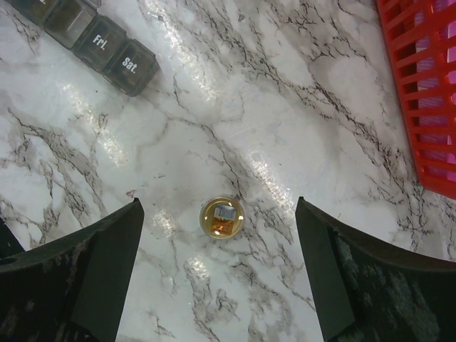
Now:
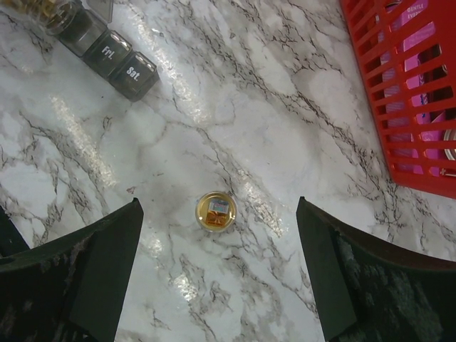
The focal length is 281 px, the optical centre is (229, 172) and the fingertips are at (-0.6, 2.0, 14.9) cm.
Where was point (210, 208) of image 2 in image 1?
[216, 215]
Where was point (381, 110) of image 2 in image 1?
[412, 105]
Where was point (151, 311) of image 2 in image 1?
[155, 318]
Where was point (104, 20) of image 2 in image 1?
[93, 4]
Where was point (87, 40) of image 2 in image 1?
[76, 28]
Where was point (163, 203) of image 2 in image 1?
[165, 207]
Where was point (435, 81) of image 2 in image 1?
out of view
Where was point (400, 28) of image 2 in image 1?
[446, 9]
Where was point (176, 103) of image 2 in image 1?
[178, 97]
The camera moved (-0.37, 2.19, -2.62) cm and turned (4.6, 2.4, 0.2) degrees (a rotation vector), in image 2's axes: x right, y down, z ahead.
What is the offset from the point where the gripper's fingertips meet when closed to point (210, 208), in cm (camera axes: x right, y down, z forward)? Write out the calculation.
Match in image 1: (216, 215)
Lens distortion: small
With the camera's turn undone = (216, 215) rotated by (-4.6, -2.4, -0.2) degrees = (204, 239)
Shift in y = 239 - 208 = 31 px
Pixels from centre = 239 - 172 = 67 px
Depth = (focal length × move down - pixels from centre × move ahead) / shift = (281 × 2.19 - 67 × (-2.62)) / 31 = (615.39 - (-175.54)) / 31 = 790.93 / 31 = 25.5 cm
Right of the camera = (x - centre x) × depth / focal length = (210 - 229) × 25.5 / 281 = -1.7 cm
Down from the camera = (y - centre y) × depth / focal length = (208 - 172) × 25.5 / 281 = 3.3 cm
Offset = (right, down, depth) - fingertips = (-1.7, 3.3, 25.5) - (-0.6, 2.0, 14.9) = (-1.1, 1.3, 10.6) cm
Would closing now pinch that exact spot? no
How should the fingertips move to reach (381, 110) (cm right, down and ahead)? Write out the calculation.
Match in image 1: (412, 105)
Lens distortion: small
With the camera's turn undone = (412, 105) rotated by (-4.6, -2.4, -0.2) degrees = (393, 129)
Shift in y = 129 - 110 = 19 px
Pixels from centre = 129 - 172 = -43 px
Depth = (focal length × move down - pixels from centre × move ahead) / shift = (281 × 2.19 - (-43) × (-2.62)) / 19 = (615.39 - 112.66) / 19 = 502.73 / 19 = 26.5 cm
Right of the camera = (x - centre x) × depth / focal length = (381 - 229) × 26.5 / 281 = 14.3 cm
Down from the camera = (y - centre y) × depth / focal length = (110 - 172) × 26.5 / 281 = -5.8 cm
Offset = (right, down, depth) - fingertips = (14.3, -5.8, 26.5) - (-0.6, 2.0, 14.9) = (14.9, -7.8, 11.6) cm
Would closing now pinch that exact spot? no
